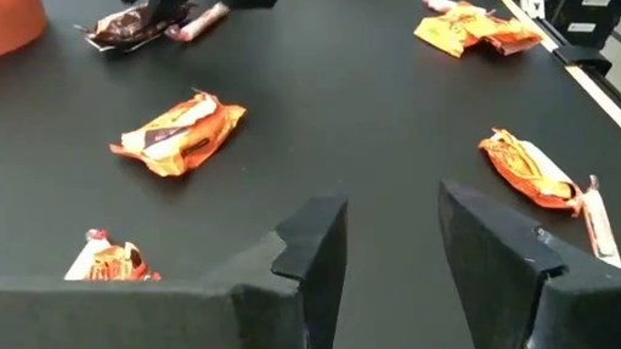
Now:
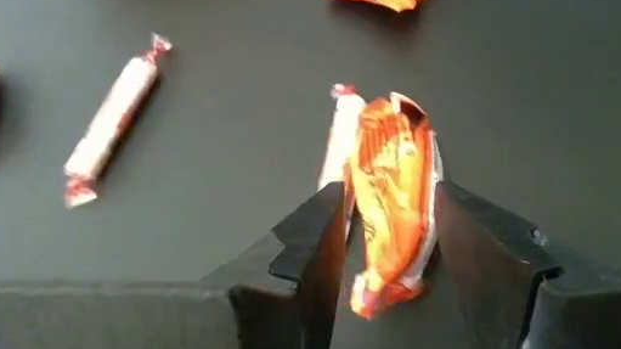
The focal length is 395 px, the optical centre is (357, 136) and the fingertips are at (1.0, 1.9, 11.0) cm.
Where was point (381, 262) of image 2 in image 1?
out of view
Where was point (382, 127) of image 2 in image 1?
[106, 268]
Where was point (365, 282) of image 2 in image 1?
out of view
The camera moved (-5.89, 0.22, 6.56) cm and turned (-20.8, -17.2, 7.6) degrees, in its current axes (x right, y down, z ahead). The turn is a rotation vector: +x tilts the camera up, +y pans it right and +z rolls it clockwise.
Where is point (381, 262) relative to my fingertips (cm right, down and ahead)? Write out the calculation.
Same point in image 1: out of view, so can't triangulate
Estimated depth ~ 11.7 cm
Right of the camera = (x - centre x) * depth / focal length = (381 - 357) * 11.7 / 395 = 0.7 cm
Down from the camera = (y - centre y) * depth / focal length = (262 - 136) * 11.7 / 395 = 3.7 cm
From the fingertips = (right, down, depth) - fingertips = (0.7, 3.7, 11.7) - (1.0, 1.9, 11.0) = (-0.3, 1.8, 0.7) cm
Between the fingers? no
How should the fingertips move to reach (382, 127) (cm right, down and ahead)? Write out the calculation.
Same point in image 1: (106, 268)
Lens distortion: small
With the camera's turn undone = (106, 268) rotated by (20.8, 17.2, -7.6) degrees = (266, 132)
Shift in x = 266 - 382 = -116 px
Pixels from centre = 266 - 357 = -91 px
Depth = (focal length * move right - pixels from centre * move ahead) / shift = (395 * (-5.89) - (-91) * 6.56) / (-116) = (-2326.55 - (-596.96)) / (-116) = -1729.59 / (-116) = 14.9 cm
Right of the camera = (x - centre x) * depth / focal length = (382 - 357) * 14.9 / 395 = 0.9 cm
Down from the camera = (y - centre y) * depth / focal length = (127 - 136) * 14.9 / 395 = -0.3 cm
From the fingertips = (right, down, depth) - fingertips = (0.9, -0.3, 14.9) - (1.0, 1.9, 11.0) = (-0.1, -2.2, 3.9) cm
Between the fingers? no
